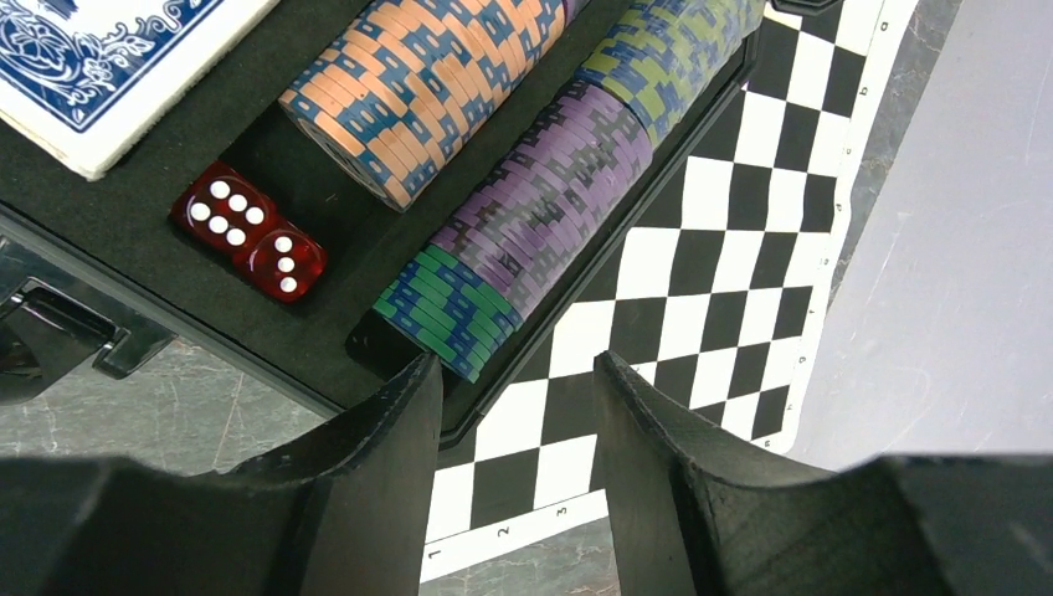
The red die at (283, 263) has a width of 1.6 cm.
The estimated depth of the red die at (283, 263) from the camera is 13.7 cm.
